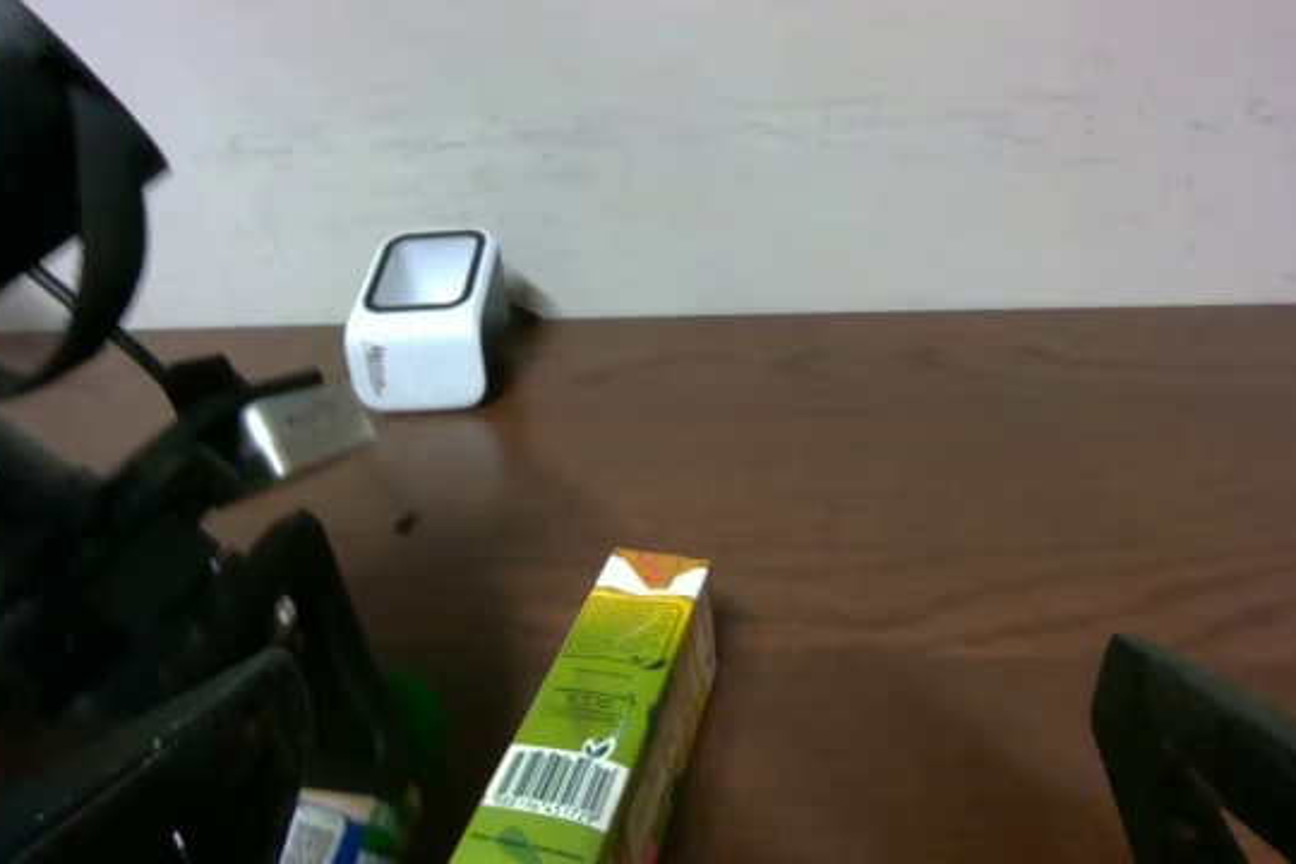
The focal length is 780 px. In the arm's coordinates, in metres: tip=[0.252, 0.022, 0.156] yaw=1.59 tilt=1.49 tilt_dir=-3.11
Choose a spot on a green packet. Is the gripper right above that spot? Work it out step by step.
Green packet: at (591, 766)
Spot straight below the gripper: below the picture
Gap right in the picture ≈ -0.035 m
Gap up in the picture ≈ 0.072 m
Picture right, in the arm's axes = (cos(yaw), sin(yaw)) = (cos(1.59), sin(1.59)) = (-0.019, 1.000)
Picture up, in the arm's axes = (-sin(yaw), cos(yaw)) = (-1.000, -0.019)
Move = gap right × picture right + gap up × picture up = -0.035 × (-0.019, 1.000) + 0.072 × (-1.000, -0.019) = (-0.071, -0.036) m
New position = tip + move = (0.252, 0.022) + (-0.071, -0.036) = (0.181, -0.014) m
Distance to move = √((-0.071)² + (-0.036)²) = 0.080 m
Lined up (within 0.02 m)? 0.080 ≥ 0.02, so no
